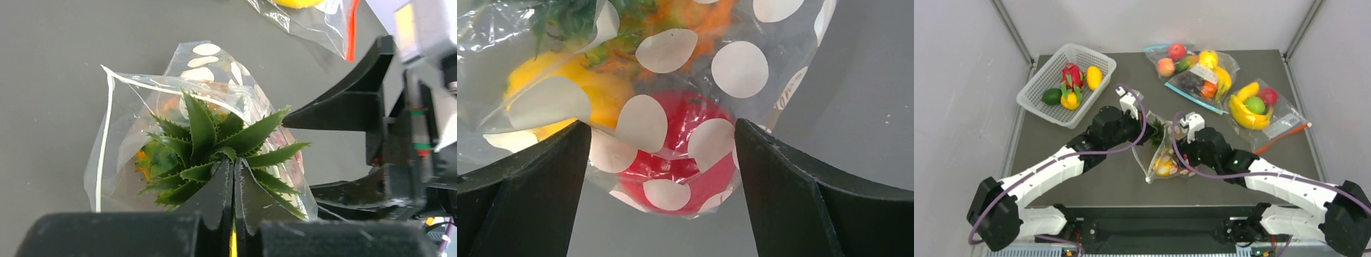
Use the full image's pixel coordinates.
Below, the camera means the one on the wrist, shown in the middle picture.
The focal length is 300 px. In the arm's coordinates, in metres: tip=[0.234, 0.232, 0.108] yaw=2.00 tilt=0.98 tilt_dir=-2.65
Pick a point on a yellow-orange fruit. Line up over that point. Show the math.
Yellow-orange fruit: at (609, 94)
Going straight down, the gripper lands at: (662, 125)
Error right in the picture ≈ -0.021 m
Error up in the picture ≈ 0.014 m
Picture right, in the arm's axes = (cos(yaw), sin(yaw)) = (cos(2.00), sin(2.00)) = (-0.416, 0.909)
Picture up, in the arm's axes = (-sin(yaw), cos(yaw)) = (-0.909, -0.416)
Move = error right × picture right + error up × picture up = -0.021 × (-0.416, 0.909) + 0.014 × (-0.909, -0.416) = (-0.004, -0.025) m
Goal = tip + move = (0.234, 0.232) + (-0.004, -0.025) = (0.230, 0.207) m
Distance to move = √((-0.004)² + (-0.025)²) = 0.025 m
Lined up before moving (within 0.02 m)? 0.025 ≥ 0.02, so no
